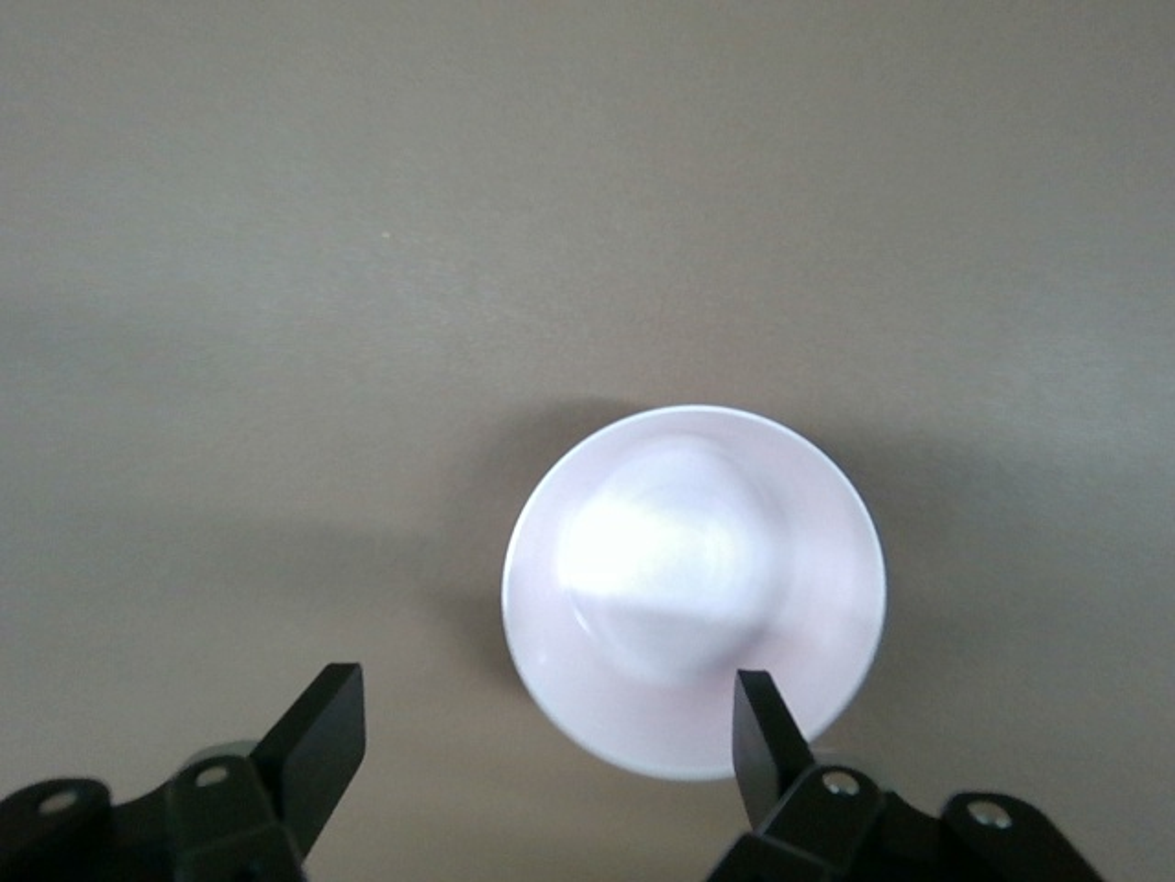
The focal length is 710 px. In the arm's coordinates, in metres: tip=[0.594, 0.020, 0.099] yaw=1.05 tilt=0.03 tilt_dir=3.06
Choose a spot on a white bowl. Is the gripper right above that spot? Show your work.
White bowl: at (694, 546)
Spot straight below the gripper: (567, 612)
Gap right in the picture: about 0.047 m
Gap up in the picture: about 0.021 m
Picture right, in the arm's axes = (cos(yaw), sin(yaw)) = (cos(1.05), sin(1.05)) = (0.498, 0.867)
Picture up, in the arm's axes = (-sin(yaw), cos(yaw)) = (-0.867, 0.498)
Move = gap right * picture right + gap up * picture up = 0.047 * (0.498, 0.867) + 0.021 * (-0.867, 0.498) = (0.005, 0.051) m
New position = tip + move = (0.594, 0.020) + (0.005, 0.051) = (0.599, 0.071) m
Distance to move = sqrt(0.005^2 + 0.051^2) = 0.051 m
Lined up (within 0.02 m)? 0.051 >= 0.02, so no
